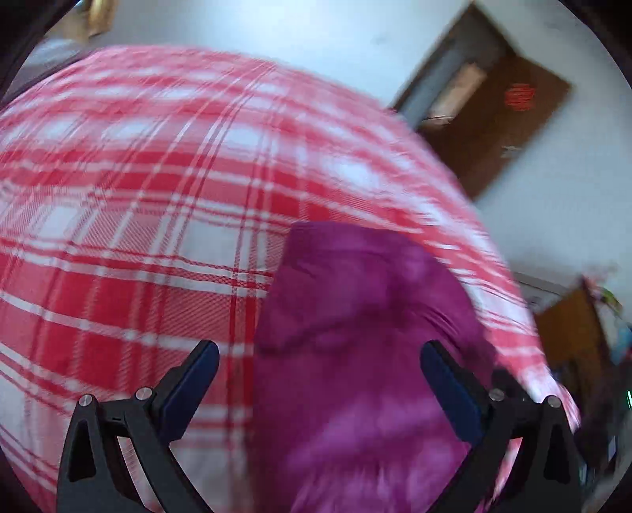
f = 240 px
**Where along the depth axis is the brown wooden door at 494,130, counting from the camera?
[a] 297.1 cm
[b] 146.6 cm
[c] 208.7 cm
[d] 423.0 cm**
[b]

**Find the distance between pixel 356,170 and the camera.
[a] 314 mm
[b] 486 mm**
[a]

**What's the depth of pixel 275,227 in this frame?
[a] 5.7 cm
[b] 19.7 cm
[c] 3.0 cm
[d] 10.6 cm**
[b]

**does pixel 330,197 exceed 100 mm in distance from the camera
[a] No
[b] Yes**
[b]

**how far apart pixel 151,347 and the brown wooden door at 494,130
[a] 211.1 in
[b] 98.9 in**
[b]

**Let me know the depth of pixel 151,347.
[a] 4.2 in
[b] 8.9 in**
[a]

